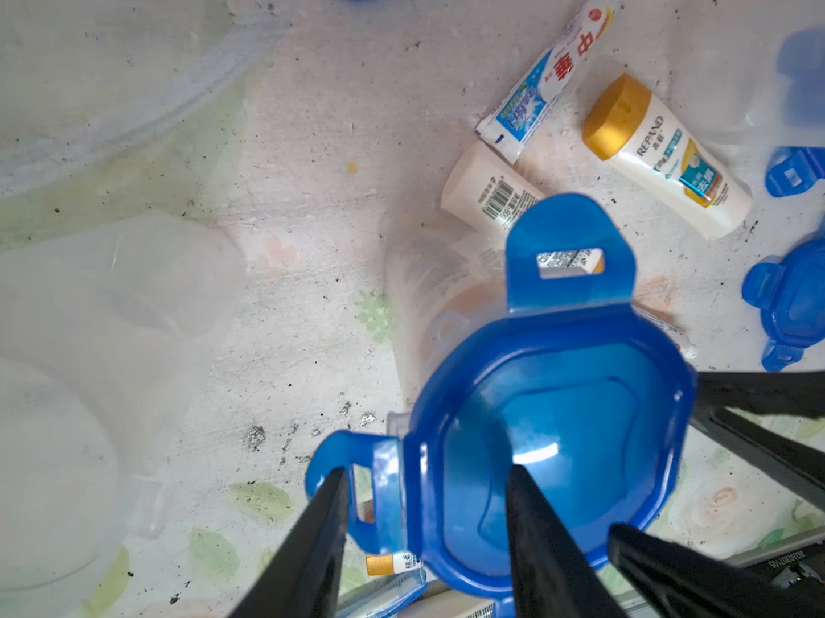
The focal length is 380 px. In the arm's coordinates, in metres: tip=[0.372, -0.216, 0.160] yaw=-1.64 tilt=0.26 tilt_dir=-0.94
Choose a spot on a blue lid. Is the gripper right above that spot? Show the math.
Blue lid: at (805, 290)
Where the gripper would land: (431, 490)
Error right in the picture ~ 0.325 m
Error up in the picture ~ -0.026 m (measured in the arm's xy plane; from this camera angle, the point appears above the landing spot)
Picture right, in the arm's axes = (cos(yaw), sin(yaw)) = (cos(-1.64), sin(-1.64)) = (-0.069, -0.998)
Picture up, in the arm's axes = (-sin(yaw), cos(yaw)) = (0.998, -0.069)
Move = error right * picture right + error up * picture up = 0.325 * (-0.069, -0.998) + (-0.026) * (0.998, -0.069) = (-0.048, -0.323) m
Target = tip + move = (0.372, -0.216) + (-0.048, -0.323) = (0.324, -0.539) m
Length of the move = sqrt((-0.048)**2 + (-0.323)**2) = 0.327 m
Lined up (within 0.02 m)? 0.327 >= 0.02, so no
